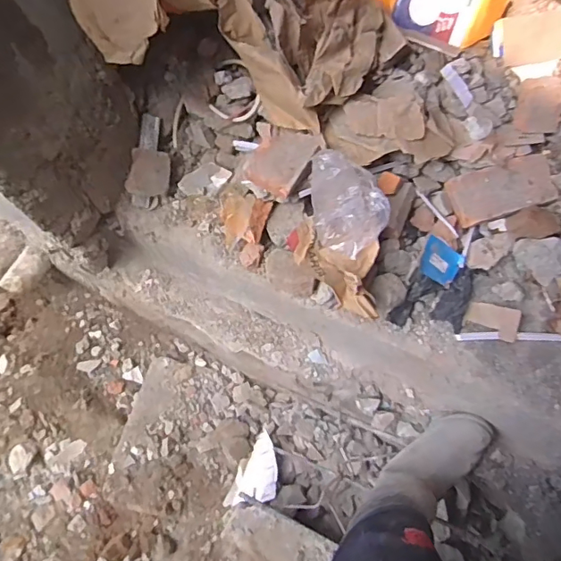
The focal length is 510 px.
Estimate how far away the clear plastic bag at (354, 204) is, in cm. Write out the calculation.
Opposite edges: (342, 153), (342, 255)
True size: about 16.9 cm
Size in the image = 255 - 153 = 102 px
Depth = focal length * true size / size in the image = 510 * 16.9 / 102 = 84.5 cm
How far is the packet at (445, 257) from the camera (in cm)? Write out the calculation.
Opposite edges: (427, 240), (463, 268)
True size: about 8.6 cm
Size in the image = sqrt((463 - 427)^2 + (268 - 240)^2) = 46 px
Depth = focal length * true size / size in the image = 510 * 8.6 / 46 = 95.3 cm
